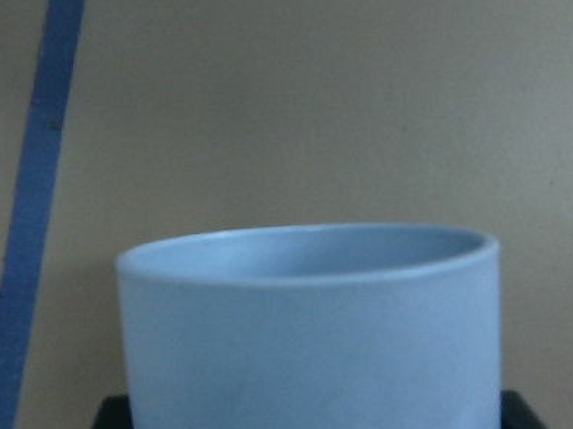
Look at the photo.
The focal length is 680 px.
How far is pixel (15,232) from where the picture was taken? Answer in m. 0.177 meters
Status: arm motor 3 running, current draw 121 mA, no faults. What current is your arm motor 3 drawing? 121 mA
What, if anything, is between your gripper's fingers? A light blue, cup-like object appears to be between the dark fingertips at the bottom of the view.
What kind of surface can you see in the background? A plain grey-brown surface
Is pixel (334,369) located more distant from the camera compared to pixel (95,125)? no
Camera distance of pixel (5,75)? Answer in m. 0.178 meters
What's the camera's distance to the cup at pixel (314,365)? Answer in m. 0.121 meters
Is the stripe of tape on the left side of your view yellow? No, it's blue.
